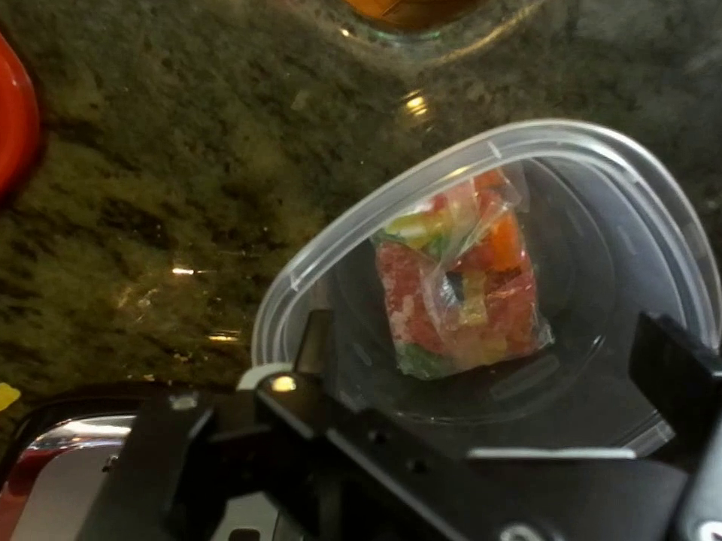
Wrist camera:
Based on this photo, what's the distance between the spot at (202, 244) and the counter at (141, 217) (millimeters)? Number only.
31
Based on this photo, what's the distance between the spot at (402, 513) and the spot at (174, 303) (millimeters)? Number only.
233
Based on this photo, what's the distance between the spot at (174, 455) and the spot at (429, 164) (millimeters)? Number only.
118
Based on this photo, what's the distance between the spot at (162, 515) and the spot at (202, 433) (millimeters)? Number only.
21
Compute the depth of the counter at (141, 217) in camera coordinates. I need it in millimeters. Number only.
266
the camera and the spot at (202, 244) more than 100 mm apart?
yes
